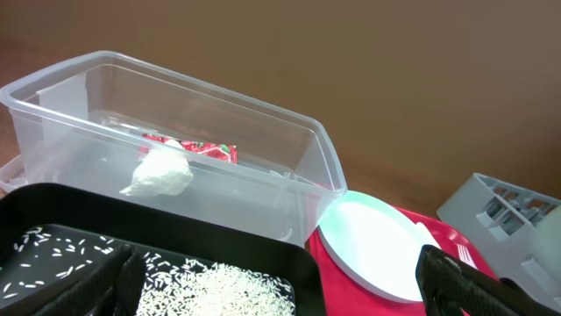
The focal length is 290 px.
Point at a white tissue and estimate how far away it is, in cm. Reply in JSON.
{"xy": [162, 175], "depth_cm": 25.7}
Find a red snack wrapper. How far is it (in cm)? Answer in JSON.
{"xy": [223, 152], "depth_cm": 42.2}
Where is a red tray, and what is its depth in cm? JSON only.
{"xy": [349, 301], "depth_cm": 30.1}
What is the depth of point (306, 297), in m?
0.271
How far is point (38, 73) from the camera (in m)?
0.262
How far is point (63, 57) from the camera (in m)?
0.535
